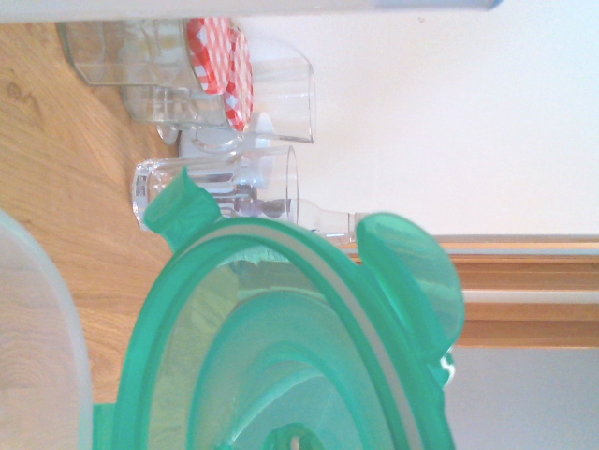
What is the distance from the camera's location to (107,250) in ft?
1.423

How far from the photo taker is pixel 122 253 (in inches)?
18.02

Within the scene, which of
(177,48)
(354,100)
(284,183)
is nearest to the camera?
(177,48)

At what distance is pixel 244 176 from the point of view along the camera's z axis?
46.2 cm

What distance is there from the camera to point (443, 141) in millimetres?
711

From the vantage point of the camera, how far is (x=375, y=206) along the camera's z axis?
0.958 meters

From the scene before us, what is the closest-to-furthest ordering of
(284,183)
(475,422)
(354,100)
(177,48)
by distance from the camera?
1. (177,48)
2. (284,183)
3. (354,100)
4. (475,422)

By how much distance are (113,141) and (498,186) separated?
601mm

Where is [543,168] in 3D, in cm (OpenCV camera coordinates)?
(33.0, -7.0, 78.0)

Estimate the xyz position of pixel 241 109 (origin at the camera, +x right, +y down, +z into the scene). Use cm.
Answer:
(-4.9, -9.0, 46.2)

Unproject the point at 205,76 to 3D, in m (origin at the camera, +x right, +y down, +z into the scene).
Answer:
(-0.063, -0.094, 0.372)

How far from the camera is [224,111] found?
0.450 m

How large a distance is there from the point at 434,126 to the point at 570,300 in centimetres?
142.0

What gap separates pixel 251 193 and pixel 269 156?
3.4cm

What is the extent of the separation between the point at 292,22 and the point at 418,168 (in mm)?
366

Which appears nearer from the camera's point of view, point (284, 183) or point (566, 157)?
point (284, 183)

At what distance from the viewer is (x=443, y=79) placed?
575 millimetres

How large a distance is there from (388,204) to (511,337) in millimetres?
1134

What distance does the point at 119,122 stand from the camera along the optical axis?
0.452 m

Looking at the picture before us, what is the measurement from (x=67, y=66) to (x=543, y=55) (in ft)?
1.352

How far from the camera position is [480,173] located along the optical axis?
80.7cm

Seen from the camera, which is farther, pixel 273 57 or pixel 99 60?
pixel 273 57

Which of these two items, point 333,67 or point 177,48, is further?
point 333,67
